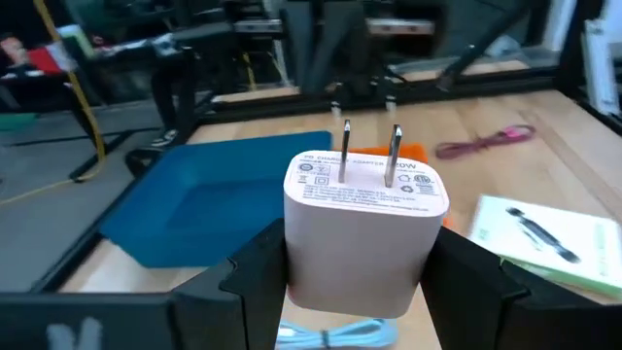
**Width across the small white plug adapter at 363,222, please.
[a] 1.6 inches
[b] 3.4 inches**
[a] 1.6 inches

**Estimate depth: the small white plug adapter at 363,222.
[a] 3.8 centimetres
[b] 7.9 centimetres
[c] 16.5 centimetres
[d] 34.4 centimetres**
[b] 7.9 centimetres

